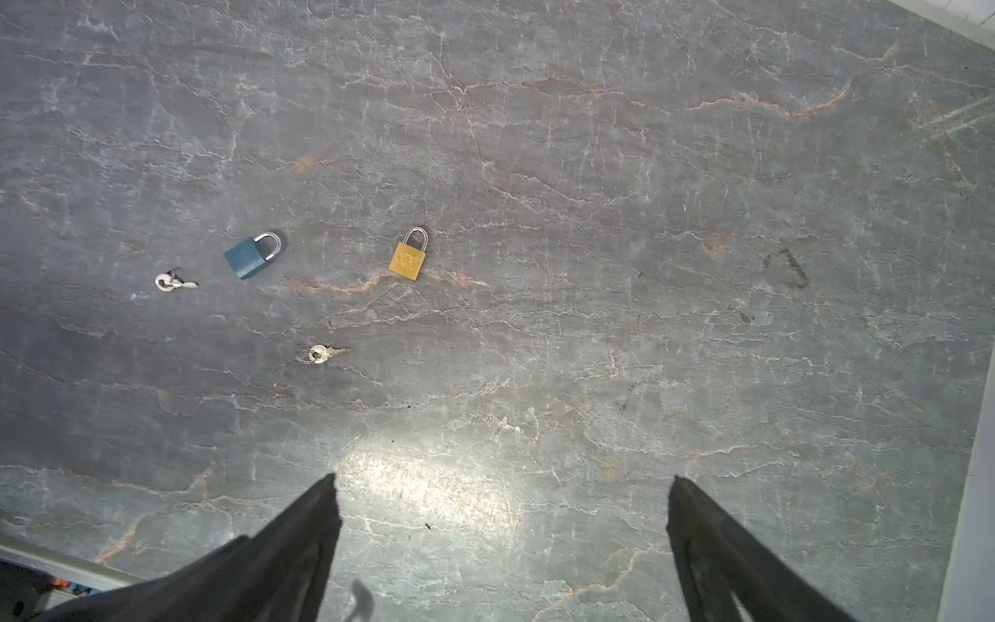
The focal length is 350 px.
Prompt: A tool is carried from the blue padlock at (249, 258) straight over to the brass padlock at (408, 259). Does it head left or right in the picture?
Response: Right

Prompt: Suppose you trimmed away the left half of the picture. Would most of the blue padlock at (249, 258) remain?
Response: No

